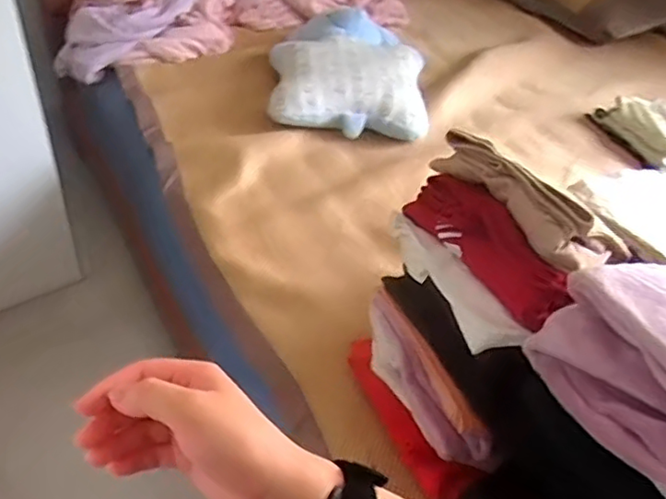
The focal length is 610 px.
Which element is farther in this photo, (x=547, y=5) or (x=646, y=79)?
(x=547, y=5)

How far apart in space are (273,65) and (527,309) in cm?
106.1

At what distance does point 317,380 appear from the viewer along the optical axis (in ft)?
3.108

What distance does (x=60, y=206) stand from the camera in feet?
4.484

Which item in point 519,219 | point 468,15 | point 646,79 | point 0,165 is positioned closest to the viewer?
point 519,219

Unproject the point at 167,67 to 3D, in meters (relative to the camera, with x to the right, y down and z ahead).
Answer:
(-0.416, -0.456, 1.481)

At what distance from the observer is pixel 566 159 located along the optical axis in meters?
1.434

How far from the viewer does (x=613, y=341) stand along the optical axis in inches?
22.88

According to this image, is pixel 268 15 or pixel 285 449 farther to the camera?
pixel 268 15

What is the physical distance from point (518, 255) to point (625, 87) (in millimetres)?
1163

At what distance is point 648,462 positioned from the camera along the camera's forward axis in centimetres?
52.3

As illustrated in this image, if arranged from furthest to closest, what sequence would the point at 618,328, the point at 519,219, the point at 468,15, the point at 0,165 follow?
the point at 468,15 > the point at 0,165 > the point at 519,219 > the point at 618,328

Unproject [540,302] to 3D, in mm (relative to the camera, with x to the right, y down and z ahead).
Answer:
(222, 57, 680)

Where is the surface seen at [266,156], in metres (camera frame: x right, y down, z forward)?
(-0.144, -0.199, 1.294)

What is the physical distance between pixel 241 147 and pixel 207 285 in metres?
0.351

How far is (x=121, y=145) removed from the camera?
1.495m

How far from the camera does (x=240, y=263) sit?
1.101 metres

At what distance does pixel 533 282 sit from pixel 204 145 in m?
0.816

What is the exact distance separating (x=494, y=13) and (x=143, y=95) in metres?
1.143

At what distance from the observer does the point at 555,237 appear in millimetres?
682

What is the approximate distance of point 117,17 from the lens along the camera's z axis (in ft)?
4.844

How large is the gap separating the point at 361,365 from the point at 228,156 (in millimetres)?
571

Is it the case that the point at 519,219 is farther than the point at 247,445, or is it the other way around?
the point at 519,219
